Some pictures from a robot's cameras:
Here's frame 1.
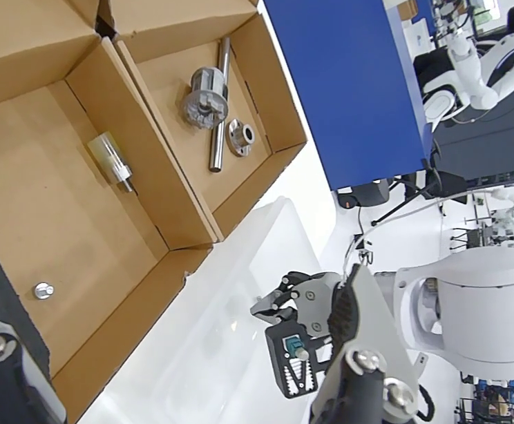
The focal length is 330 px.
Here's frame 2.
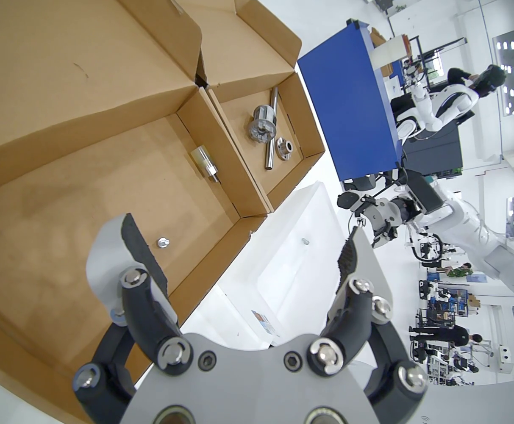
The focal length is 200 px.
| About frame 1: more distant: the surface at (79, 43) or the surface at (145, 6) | surface at (145, 6) |
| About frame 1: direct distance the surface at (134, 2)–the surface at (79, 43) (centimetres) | 10 |
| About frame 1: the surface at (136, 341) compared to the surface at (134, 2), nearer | surface at (136, 341) |
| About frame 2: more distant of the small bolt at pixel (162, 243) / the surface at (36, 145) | small bolt at pixel (162, 243) |
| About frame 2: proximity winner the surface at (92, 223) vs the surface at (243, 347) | surface at (92, 223) |
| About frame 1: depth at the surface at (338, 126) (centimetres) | 109 |
